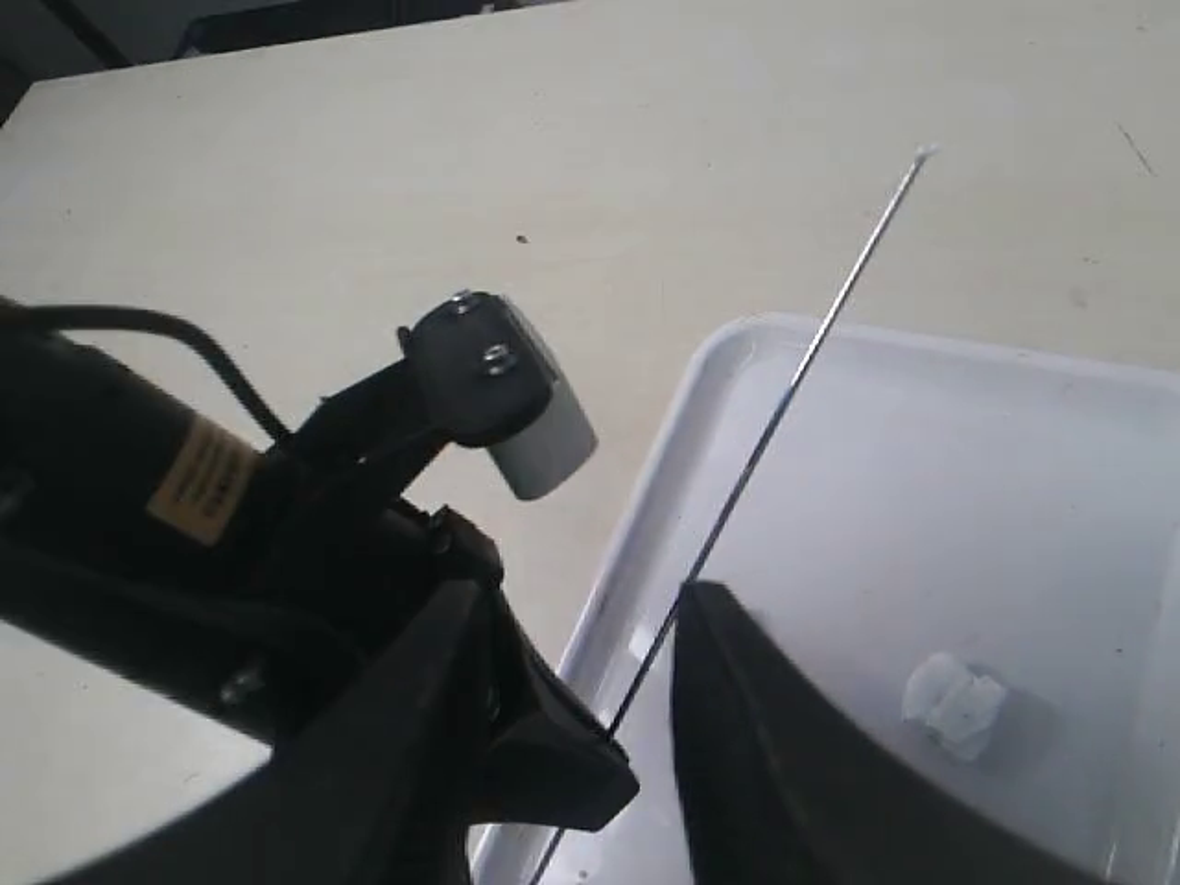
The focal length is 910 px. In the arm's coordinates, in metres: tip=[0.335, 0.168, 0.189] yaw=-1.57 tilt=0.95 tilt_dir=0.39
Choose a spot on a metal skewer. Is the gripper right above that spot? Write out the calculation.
Metal skewer: at (924, 155)
Going straight down, the gripper lands at: (882, 794)
Gap right in the image ≈ 0.050 m
Gap up in the image ≈ 0.253 m
Image right, in the arm's axes = (cos(yaw), sin(yaw)) = (cos(-1.57), sin(-1.57)) = (0.001, -1.000)
Image up, in the arm's axes = (-sin(yaw), cos(yaw)) = (1.000, 0.001)
Move = gap right · image right + gap up · image up = 0.050 · (0.001, -1.000) + 0.253 · (1.000, 0.001) = (0.253, -0.050) m
Goal = tip + move = (0.335, 0.168) + (0.253, -0.050) = (0.588, 0.118) m
Distance to move = √(0.253² + (-0.050)²) = 0.258 m
Lined up (within 0.02 m)? 0.258 ≥ 0.02, so no
